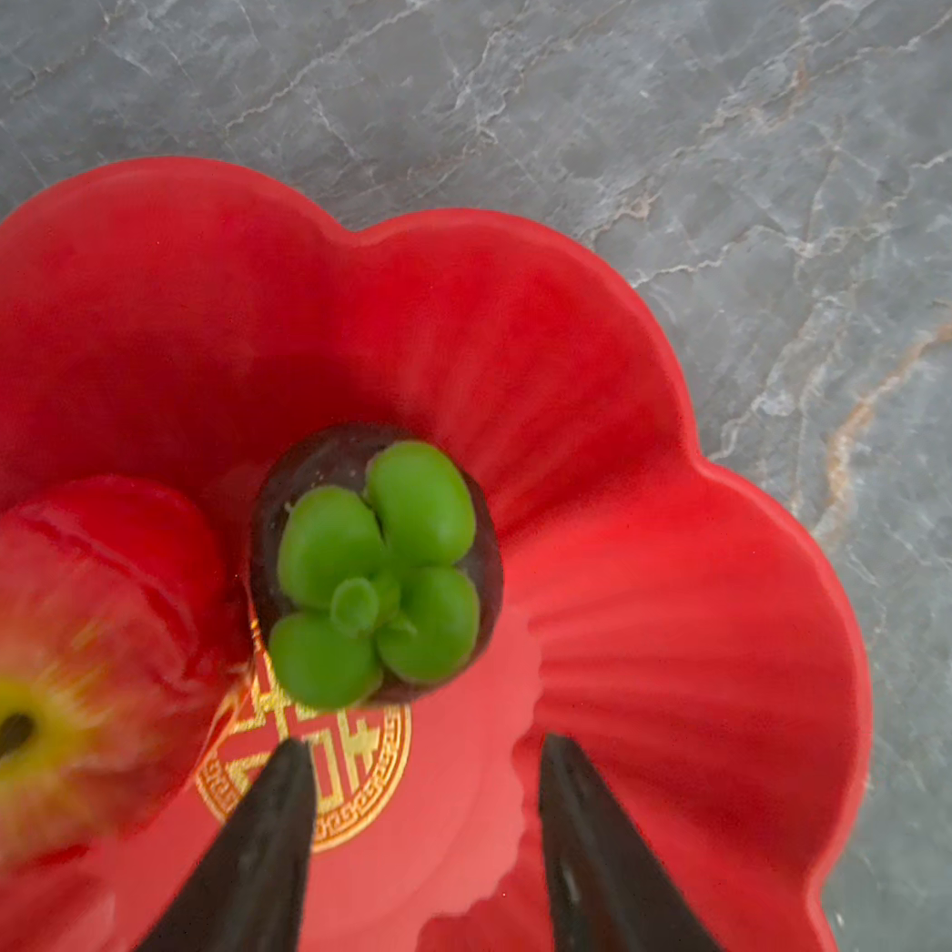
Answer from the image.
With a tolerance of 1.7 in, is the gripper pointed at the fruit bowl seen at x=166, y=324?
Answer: nope
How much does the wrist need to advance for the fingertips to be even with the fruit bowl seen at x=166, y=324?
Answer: Something like 3 in.
